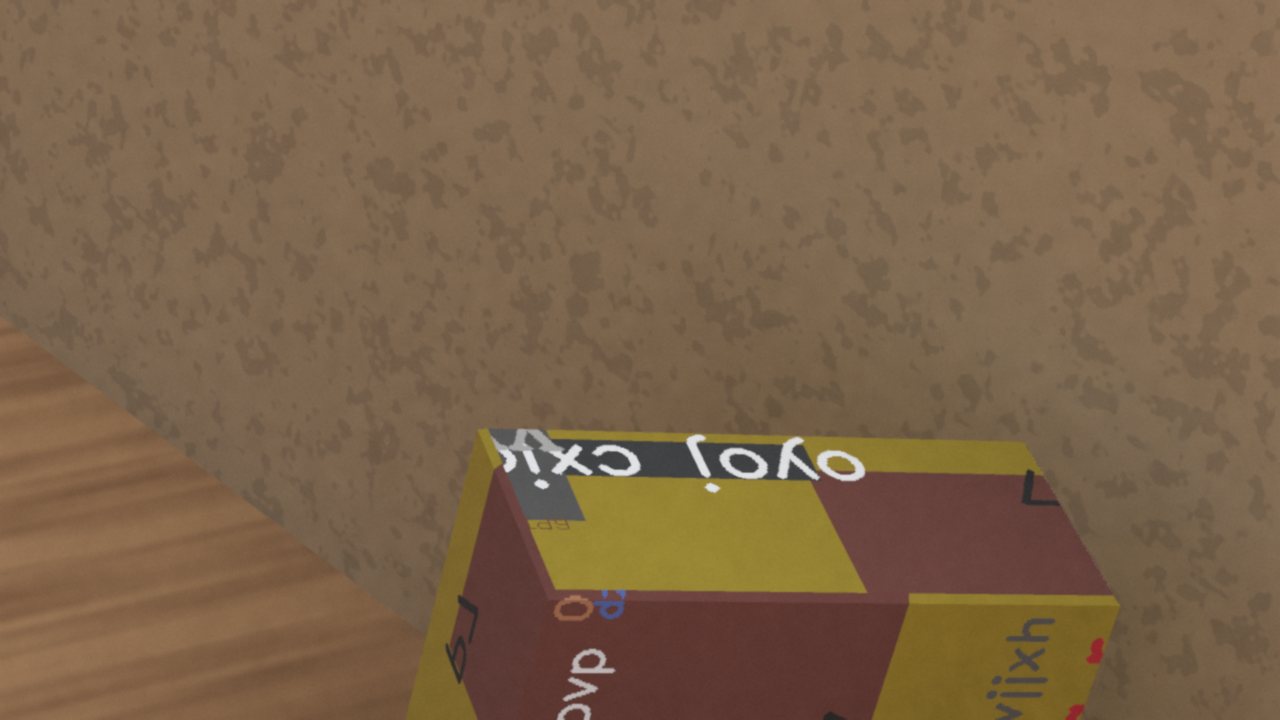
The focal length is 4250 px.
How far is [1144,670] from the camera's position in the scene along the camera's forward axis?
20.02 inches

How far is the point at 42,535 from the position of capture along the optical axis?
591 mm

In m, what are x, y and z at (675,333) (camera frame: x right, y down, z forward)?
(0.005, -0.003, 0.544)

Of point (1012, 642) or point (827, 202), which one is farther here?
point (827, 202)

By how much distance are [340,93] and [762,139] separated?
7.4 centimetres

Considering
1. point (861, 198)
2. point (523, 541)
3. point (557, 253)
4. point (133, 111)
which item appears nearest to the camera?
point (523, 541)

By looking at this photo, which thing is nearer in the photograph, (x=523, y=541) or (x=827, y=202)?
(x=523, y=541)

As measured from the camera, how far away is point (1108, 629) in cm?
47.3

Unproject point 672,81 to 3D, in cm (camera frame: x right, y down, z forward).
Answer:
(0.4, -3.5, 53.2)

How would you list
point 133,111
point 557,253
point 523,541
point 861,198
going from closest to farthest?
point 523,541 < point 861,198 < point 557,253 < point 133,111

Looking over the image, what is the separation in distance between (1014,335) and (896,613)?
57 millimetres

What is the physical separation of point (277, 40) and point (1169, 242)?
5.70 inches

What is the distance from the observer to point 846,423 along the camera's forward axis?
0.529 m

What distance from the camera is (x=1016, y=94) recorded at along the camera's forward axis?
1.630 ft

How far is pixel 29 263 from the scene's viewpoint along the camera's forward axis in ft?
2.055

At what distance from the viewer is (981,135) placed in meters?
0.502

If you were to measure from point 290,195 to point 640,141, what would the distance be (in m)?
0.067

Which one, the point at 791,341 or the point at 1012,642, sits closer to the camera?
the point at 1012,642

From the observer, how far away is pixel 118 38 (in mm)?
599

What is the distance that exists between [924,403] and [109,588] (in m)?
0.129

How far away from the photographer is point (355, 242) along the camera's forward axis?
1.898 ft

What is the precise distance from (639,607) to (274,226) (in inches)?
6.01

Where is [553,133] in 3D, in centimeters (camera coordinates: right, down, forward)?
(-1.1, -2.9, 54.8)
